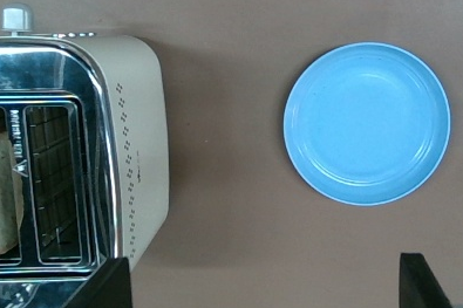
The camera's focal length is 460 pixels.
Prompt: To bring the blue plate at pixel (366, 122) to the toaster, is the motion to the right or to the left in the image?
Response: left

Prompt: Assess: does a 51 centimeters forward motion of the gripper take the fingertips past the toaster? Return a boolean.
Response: true

